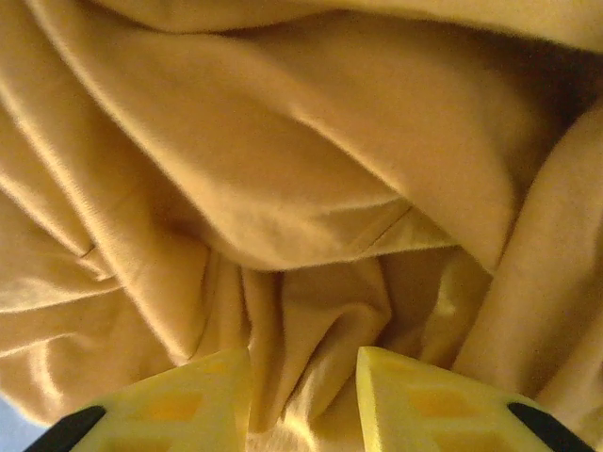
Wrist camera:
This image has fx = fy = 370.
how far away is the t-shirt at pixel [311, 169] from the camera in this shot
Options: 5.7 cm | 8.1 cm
8.1 cm

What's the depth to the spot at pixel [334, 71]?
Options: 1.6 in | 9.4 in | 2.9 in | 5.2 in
2.9 in

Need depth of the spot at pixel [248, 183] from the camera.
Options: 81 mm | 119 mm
81 mm

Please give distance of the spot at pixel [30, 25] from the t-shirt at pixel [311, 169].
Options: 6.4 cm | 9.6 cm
6.4 cm

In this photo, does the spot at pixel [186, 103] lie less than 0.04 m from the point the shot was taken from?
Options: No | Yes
No

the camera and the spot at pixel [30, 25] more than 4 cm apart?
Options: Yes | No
Yes

